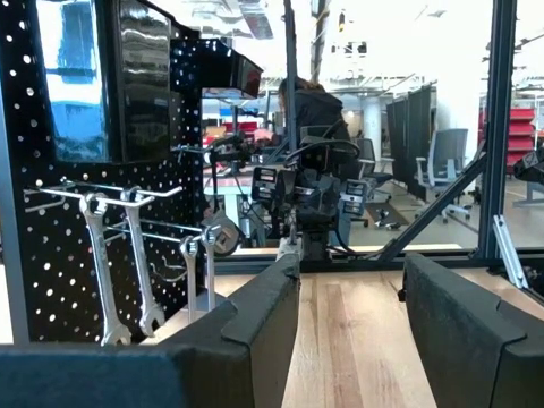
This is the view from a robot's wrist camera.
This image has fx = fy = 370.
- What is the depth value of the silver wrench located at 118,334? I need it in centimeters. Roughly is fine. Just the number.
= 31
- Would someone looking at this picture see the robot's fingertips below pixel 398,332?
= no
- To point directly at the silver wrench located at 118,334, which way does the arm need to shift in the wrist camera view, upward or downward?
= down
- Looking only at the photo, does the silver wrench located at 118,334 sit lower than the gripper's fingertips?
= yes
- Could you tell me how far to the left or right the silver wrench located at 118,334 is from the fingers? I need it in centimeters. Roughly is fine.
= left 19
